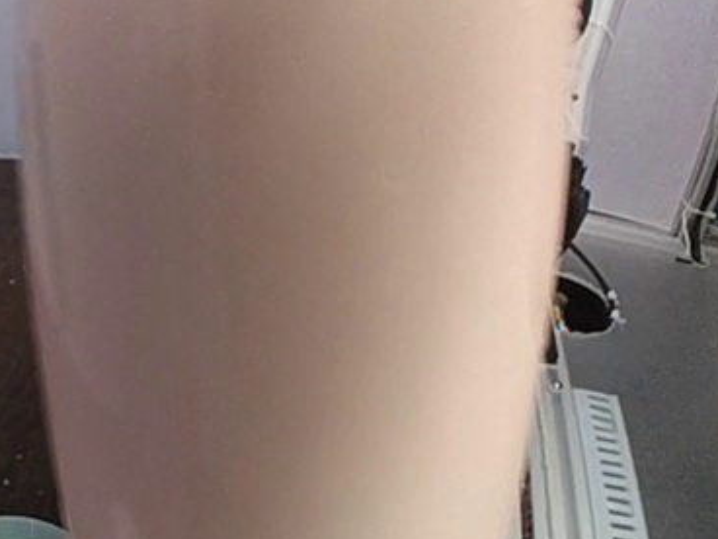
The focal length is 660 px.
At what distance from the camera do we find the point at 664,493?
1.331ft

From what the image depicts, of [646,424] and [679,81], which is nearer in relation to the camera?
[646,424]

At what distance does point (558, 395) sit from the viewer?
1.574 feet

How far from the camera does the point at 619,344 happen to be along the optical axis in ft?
1.791

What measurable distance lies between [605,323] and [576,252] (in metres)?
0.115

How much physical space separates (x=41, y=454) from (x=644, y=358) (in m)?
0.482

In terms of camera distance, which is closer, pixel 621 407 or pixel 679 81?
pixel 621 407

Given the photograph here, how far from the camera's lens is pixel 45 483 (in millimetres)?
350

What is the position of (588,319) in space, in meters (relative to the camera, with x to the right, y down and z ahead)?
(0.207, 0.041, 0.569)

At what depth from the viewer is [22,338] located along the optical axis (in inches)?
18.03

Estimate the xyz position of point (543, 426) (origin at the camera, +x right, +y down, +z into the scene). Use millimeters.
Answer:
(133, 109, 449)

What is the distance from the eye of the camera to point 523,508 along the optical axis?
384 mm

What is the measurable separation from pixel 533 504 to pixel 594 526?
43 mm

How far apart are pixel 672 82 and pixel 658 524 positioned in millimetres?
498

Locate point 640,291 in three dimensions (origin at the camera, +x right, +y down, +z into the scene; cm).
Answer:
(28.6, 1.7, 62.8)

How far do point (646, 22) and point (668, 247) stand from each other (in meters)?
0.256

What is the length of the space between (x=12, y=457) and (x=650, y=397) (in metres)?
0.474

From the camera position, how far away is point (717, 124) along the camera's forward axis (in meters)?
0.676

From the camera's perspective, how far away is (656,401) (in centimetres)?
49.0

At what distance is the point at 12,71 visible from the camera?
74.2 centimetres
